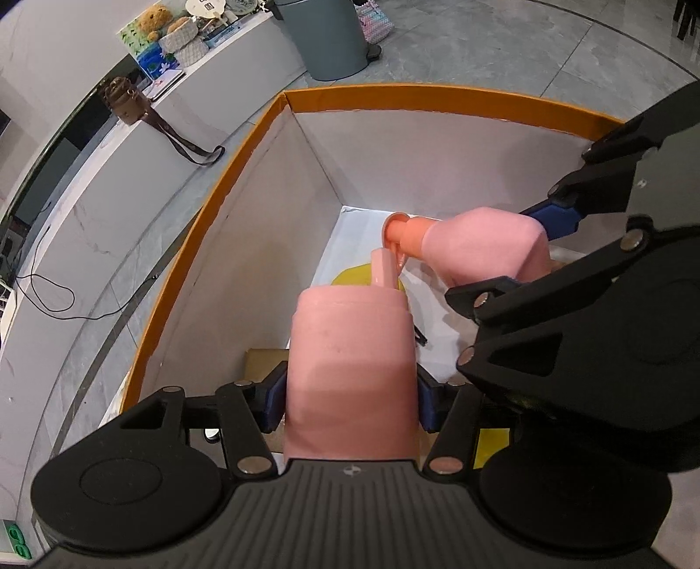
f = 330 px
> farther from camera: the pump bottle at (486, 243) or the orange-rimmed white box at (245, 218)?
the orange-rimmed white box
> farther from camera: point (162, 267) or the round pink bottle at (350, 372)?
point (162, 267)
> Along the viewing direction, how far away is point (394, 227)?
18.6cm
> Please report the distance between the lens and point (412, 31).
103.5cm
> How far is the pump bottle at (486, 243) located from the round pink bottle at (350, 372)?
7.5cm
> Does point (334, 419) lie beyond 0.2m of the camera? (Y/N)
N
